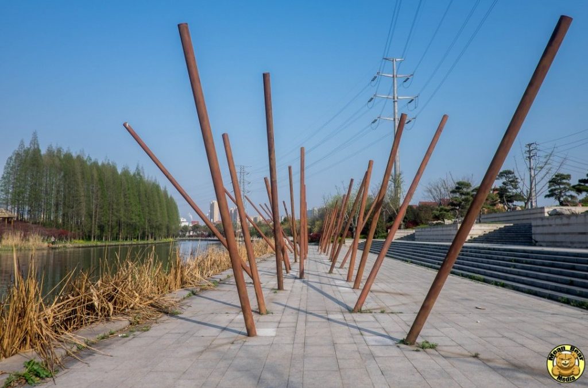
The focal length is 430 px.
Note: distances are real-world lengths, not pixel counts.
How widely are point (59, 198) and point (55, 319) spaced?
40.0 m

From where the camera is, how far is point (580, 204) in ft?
83.6

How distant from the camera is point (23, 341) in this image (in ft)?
13.1

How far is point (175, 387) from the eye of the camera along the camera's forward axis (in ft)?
10.3

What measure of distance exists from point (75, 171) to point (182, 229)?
36.6m

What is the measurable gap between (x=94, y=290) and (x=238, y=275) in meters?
2.02

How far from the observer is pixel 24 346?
396 centimetres

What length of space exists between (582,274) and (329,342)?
532 cm

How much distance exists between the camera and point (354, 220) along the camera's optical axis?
128ft

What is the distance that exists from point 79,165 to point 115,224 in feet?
22.4

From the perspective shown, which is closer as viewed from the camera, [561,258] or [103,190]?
[561,258]

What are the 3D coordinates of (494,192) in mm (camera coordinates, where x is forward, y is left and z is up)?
(40469, -18866, 162)

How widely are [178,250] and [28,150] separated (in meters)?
38.3

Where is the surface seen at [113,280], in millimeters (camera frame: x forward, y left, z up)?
(5855, 2463, -1183)

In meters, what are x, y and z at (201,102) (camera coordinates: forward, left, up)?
(4.43, 0.96, 0.95)

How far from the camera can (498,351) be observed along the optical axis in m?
3.94

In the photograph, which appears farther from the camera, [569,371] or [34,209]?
[34,209]

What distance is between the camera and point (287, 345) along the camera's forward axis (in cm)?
427

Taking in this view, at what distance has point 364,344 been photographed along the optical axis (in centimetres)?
427

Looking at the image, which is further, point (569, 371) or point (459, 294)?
point (459, 294)

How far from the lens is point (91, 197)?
42156 mm

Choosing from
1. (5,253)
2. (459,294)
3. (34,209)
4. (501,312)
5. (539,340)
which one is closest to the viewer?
(539,340)

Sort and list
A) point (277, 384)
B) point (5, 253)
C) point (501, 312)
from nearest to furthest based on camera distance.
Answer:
point (277, 384) < point (501, 312) < point (5, 253)
